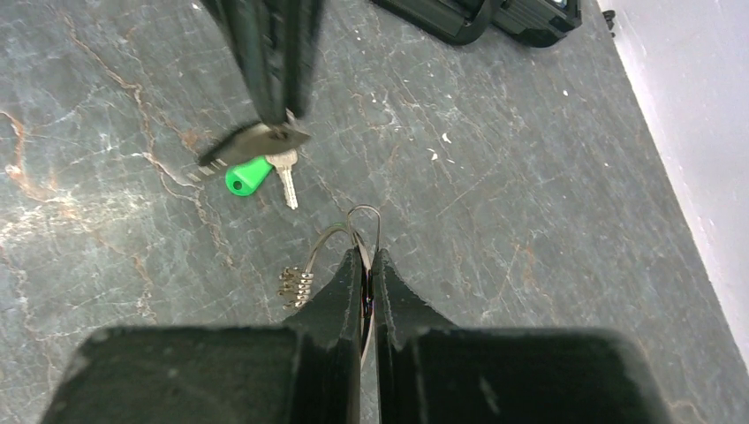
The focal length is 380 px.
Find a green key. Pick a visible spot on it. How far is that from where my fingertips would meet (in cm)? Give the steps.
Where the fingertips would meet: pixel (368, 256), depth ≈ 15.0 cm
Green key: pixel (245, 176), depth ≈ 25.9 cm
Ahead = object depth - fingertip depth = 25.9 - 15.0 = 10.9 cm
Right of the fingertips ≈ -8.4 cm
Down from the fingertips ≈ -4.2 cm
Straight-line distance = √(ahead² + right² + down²) = √(10.9² + (-8.4)² + (-4.2)²) = 14.4 cm
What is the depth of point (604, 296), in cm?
39.4
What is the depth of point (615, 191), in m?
0.446
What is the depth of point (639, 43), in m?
0.530
